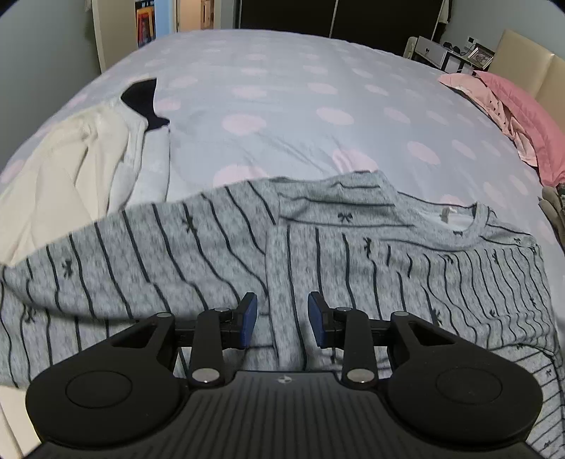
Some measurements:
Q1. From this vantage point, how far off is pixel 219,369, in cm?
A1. 6.3

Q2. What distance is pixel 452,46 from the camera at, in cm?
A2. 129.9

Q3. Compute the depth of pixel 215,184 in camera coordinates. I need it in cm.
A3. 29.3

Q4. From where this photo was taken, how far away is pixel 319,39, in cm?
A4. 94.9

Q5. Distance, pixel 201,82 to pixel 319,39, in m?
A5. 0.793

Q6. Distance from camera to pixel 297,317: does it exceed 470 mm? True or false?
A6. false

